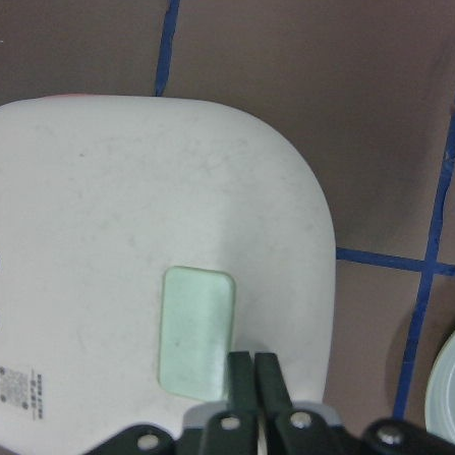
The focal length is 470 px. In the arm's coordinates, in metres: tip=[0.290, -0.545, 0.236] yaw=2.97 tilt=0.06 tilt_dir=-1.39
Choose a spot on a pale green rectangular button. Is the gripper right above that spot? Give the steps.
Pale green rectangular button: at (196, 331)
Where the gripper would land: (248, 350)
Gap right in the picture ≈ -0.022 m
Gap up in the picture ≈ 0.007 m
Picture right, in the arm's axes = (cos(yaw), sin(yaw)) = (cos(2.97), sin(2.97)) = (-0.985, 0.171)
Picture up, in the arm's axes = (-sin(yaw), cos(yaw)) = (-0.171, -0.985)
Move = gap right * picture right + gap up * picture up = -0.022 * (-0.985, 0.171) + 0.007 * (-0.171, -0.985) = (0.020, -0.011) m
New position = tip + move = (0.290, -0.545) + (0.020, -0.011) = (0.310, -0.556) m
Length of the move = sqrt(0.020^2 + (-0.011)^2) = 0.023 m
Lined up (within 0.02 m)? 0.023 >= 0.02, so no
